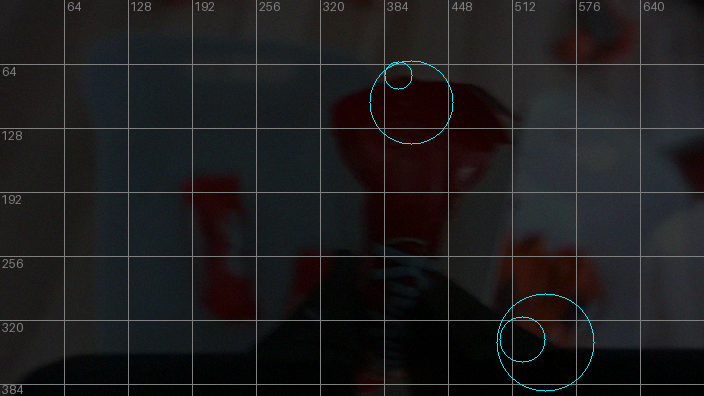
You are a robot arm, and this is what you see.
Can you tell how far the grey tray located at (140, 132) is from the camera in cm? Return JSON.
{"answer_cm": 23.3}

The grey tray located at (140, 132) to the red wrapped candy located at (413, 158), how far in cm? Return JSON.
{"answer_cm": 21.4}

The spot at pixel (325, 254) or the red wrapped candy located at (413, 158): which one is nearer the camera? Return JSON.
{"answer": "red wrapped candy located at (413, 158)"}

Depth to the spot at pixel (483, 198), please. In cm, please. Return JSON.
{"answer_cm": 24.8}

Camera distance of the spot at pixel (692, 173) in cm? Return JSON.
{"answer_cm": 39.8}

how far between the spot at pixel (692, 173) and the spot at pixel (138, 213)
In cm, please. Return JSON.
{"answer_cm": 48.9}

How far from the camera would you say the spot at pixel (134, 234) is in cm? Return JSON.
{"answer_cm": 22.2}

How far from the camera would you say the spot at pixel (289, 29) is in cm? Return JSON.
{"answer_cm": 30.0}

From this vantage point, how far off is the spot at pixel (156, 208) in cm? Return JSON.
{"answer_cm": 23.0}

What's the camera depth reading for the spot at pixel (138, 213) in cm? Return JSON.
{"answer_cm": 22.6}

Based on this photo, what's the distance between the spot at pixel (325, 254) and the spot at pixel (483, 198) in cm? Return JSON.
{"answer_cm": 10.3}

